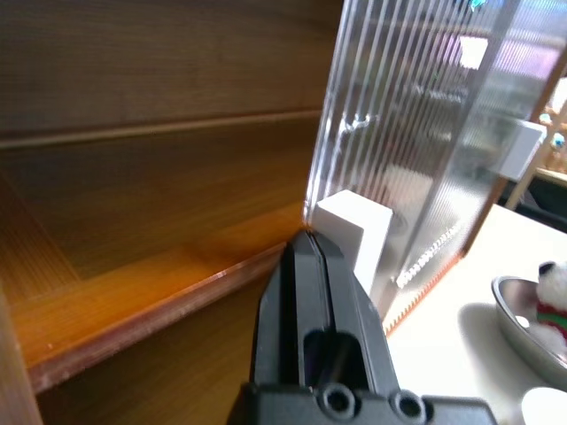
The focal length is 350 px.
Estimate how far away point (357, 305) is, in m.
0.08
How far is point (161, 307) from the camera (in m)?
0.12
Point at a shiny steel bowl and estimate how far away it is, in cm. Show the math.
Position in the image: (515, 292)
Edges: (508, 276), (546, 380)
Apparent span = √((546 - 508)² + (380 - 276)²) = 111 px
Real span ≈ 11.4 cm
Distance = focal length × real span / apparent span = 350 × 11.4 / 111 = 35.9 cm
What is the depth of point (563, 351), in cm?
30.8
